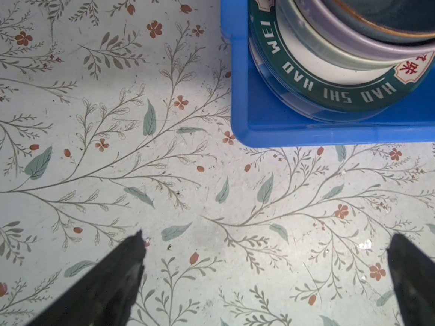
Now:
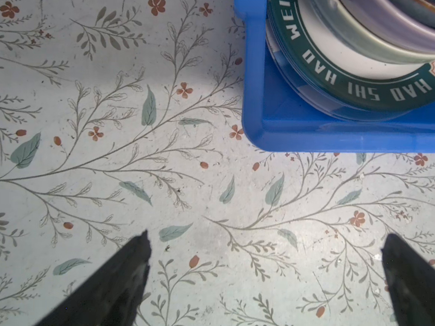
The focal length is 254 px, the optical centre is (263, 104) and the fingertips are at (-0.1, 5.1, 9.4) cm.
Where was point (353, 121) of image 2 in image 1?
[332, 122]
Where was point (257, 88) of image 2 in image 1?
[242, 95]
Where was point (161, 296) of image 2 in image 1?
[165, 292]
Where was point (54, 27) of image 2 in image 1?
[63, 52]
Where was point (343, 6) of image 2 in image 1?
[310, 25]
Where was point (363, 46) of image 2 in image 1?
[331, 57]
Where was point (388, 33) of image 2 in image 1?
[347, 47]
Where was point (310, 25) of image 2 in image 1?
[288, 40]
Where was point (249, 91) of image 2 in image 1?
[235, 98]
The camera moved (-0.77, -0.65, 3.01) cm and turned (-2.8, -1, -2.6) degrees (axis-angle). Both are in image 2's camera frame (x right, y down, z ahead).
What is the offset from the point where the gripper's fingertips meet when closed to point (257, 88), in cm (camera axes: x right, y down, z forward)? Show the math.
Same point in image 1: (242, 95)
Lens distortion: small
With the camera's turn undone = (242, 95) rotated by (2.8, 1, 2.6) degrees = (247, 82)
Disparity in x = 247 − 257 = -10 px
Pixels from centre = 247 − 263 = -16 px
Depth = (focal length × move right − pixels from centre × move ahead) ÷ disparity = (254 × (-0.77) − (-16) × 3.01) ÷ (-10) = (-195.58 − (-48.16)) ÷ (-10) = -147.42 ÷ (-10) = 14.7 cm
Right of the camera = (x − centre x) × depth ÷ focal length = (257 − 263) × 14.7 ÷ 254 = -0.3 cm
Down from the camera = (y − centre y) × depth ÷ focal length = (88 − 104) × 14.7 ÷ 254 = -0.9 cm
Offset = (right, down, depth) − fingertips = (-0.3, -0.9, 14.7) − (-0.1, 5.1, 9.4) = (-0.2, -6.0, 5.3) cm
Between the fingers? no
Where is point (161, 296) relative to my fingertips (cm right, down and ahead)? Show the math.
Same point in image 1: (165, 292)
Lens distortion: small
With the camera's turn undone = (165, 292) rotated by (2.8, 1, 2.6) degrees = (165, 268)
Disparity in y = 268 − 296 = -28 px
Pixels from centre = 268 − 104 = 164 px
Depth = (focal length × move down − pixels from centre × move ahead) ÷ disparity = (254 × (-0.65) − 164 × 3.01) ÷ (-28) = (-165.1 − 493.64) ÷ (-28) = -658.74 ÷ (-28) = 23.5 cm
Right of the camera ≈ -9.5 cm
Down from the camera ≈ 16.6 cm
Offset = (right, down, depth) − fingertips = (-9.5, 16.6, 23.5) − (-0.1, 5.1, 9.4) = (-9.4, 11.5, 14.1) cm
Between the fingers? no
